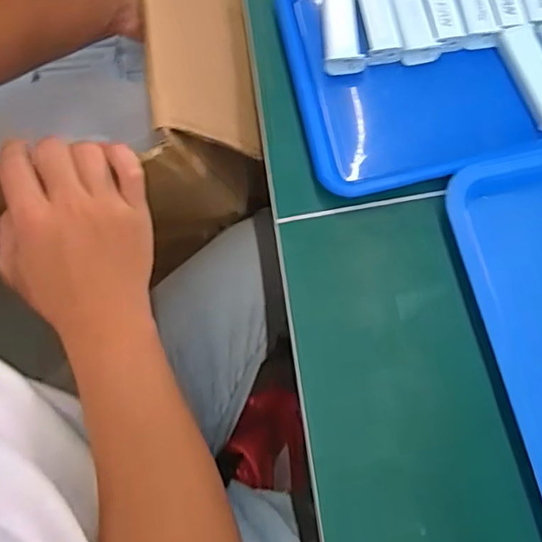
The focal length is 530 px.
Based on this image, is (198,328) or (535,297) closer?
(535,297)

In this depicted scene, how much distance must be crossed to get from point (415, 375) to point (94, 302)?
24.1 centimetres

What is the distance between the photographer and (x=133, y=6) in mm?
562

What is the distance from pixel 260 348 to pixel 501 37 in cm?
44.7

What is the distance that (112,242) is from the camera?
36.9 cm

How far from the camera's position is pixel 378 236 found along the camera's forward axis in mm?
441

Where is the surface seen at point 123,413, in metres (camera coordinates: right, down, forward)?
(-0.091, 0.086, 0.391)

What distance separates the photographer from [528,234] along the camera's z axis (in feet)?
1.442

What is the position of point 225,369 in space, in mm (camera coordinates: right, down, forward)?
(-44, 101, 637)

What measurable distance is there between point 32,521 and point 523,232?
0.390m

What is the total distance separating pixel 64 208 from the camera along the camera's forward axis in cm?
35.5

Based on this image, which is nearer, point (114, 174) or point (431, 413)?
point (114, 174)

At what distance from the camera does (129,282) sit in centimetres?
38.1

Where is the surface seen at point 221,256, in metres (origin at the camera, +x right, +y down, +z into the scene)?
(-0.056, -0.024, 0.669)

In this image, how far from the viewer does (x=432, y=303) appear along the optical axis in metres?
0.430

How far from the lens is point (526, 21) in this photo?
17.26 inches

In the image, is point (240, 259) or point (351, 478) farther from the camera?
point (240, 259)

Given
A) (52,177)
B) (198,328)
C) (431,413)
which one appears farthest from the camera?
(198,328)

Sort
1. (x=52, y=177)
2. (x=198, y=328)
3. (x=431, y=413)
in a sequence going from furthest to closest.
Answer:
1. (x=198, y=328)
2. (x=431, y=413)
3. (x=52, y=177)

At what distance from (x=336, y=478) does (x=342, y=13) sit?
1.326 feet

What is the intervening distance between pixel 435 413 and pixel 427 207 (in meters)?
0.162

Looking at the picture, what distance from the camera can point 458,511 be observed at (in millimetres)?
405

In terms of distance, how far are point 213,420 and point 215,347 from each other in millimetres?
74
